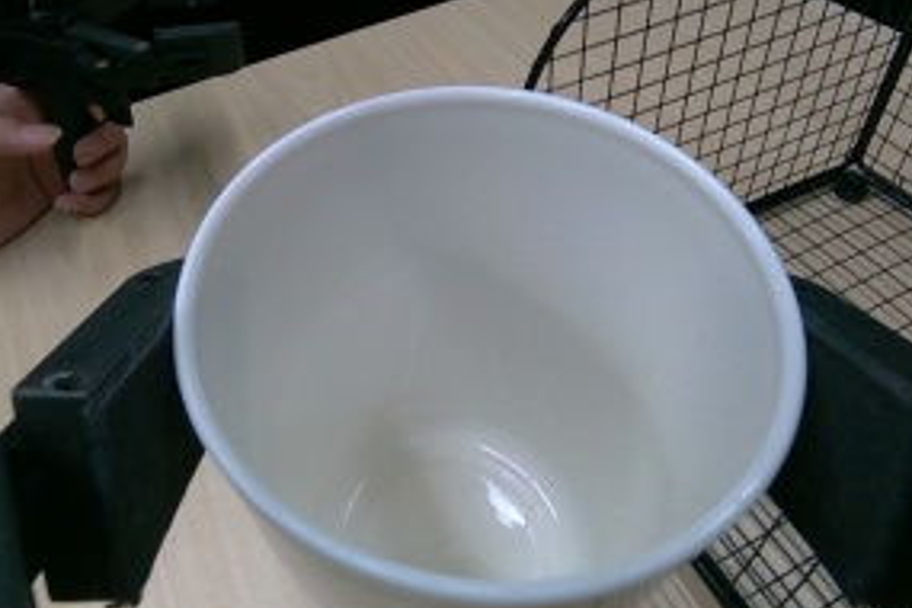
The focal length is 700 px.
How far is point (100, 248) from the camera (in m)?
0.39
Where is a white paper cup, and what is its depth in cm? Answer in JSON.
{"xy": [488, 356], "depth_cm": 12.6}
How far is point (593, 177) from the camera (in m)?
0.09
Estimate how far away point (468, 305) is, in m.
0.12
